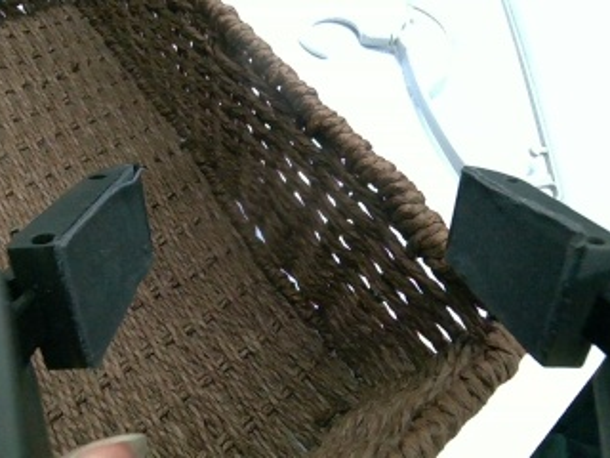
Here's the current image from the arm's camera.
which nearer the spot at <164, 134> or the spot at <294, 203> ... the spot at <294, 203>
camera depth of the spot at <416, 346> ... 0.15 meters
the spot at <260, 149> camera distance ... 0.18 meters
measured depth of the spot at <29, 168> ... 0.23 meters
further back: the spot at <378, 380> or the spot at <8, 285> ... the spot at <378, 380>
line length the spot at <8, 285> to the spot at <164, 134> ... 0.21 meters
